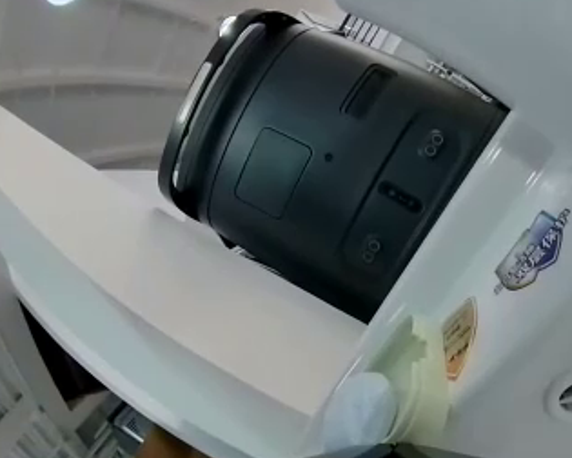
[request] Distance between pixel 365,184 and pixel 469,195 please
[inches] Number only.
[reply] 15.1
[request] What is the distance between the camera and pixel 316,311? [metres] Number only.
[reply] 0.485
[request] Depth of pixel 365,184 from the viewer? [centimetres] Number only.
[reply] 50.8
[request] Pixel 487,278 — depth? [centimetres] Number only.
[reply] 9.9
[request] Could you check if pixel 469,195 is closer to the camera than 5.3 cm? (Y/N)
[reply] N.
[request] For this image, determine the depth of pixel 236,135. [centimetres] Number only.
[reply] 61.5
